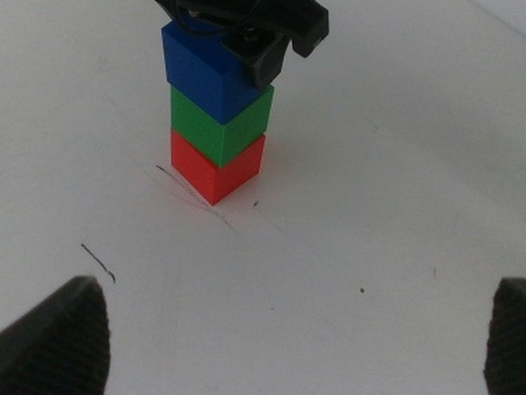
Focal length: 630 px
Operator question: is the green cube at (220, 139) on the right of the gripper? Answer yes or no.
no
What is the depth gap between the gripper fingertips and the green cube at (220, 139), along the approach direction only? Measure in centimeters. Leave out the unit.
29.0
